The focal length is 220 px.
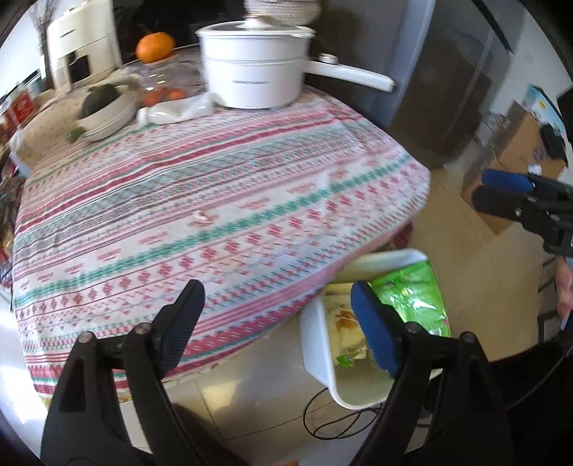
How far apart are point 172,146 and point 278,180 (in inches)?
8.23

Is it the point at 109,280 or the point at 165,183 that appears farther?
the point at 165,183

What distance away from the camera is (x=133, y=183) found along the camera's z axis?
0.29 meters

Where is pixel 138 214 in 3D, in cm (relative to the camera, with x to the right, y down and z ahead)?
(-19.5, -1.7, 26.4)

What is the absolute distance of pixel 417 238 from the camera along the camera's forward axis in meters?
0.65

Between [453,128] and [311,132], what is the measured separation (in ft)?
2.32

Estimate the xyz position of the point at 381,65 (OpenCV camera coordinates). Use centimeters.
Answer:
(26.1, -40.3, 39.7)

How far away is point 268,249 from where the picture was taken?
25.7cm

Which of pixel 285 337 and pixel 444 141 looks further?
pixel 444 141

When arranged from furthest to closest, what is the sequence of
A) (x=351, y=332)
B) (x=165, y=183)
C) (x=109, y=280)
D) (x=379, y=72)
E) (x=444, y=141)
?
(x=444, y=141) > (x=379, y=72) > (x=351, y=332) > (x=165, y=183) > (x=109, y=280)

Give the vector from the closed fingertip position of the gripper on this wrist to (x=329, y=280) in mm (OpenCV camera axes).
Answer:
(60, 28, 112)

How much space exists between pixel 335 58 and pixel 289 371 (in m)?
0.71

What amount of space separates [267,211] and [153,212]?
15.8 cm

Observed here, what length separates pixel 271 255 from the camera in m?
0.25

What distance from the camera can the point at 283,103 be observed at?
413 millimetres

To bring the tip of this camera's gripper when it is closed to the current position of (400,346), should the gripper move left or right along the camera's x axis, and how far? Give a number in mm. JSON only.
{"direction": "right", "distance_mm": 47}

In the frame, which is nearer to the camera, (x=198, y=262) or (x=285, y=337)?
(x=198, y=262)

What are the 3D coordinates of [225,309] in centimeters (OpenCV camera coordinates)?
(-5.4, 8.8, 21.4)

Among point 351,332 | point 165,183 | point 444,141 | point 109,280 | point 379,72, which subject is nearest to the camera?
point 109,280

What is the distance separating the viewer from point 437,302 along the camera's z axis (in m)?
0.27

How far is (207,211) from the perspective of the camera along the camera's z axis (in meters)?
0.28

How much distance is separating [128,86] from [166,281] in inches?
18.91

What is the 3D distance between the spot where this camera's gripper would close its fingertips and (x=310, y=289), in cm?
11.7

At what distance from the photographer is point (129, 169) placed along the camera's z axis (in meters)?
0.31

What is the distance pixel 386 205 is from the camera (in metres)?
0.30

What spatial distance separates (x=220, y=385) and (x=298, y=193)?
1.489 ft

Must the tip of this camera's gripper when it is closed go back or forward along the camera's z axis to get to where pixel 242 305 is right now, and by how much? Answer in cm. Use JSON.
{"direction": "forward", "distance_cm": 8.9}
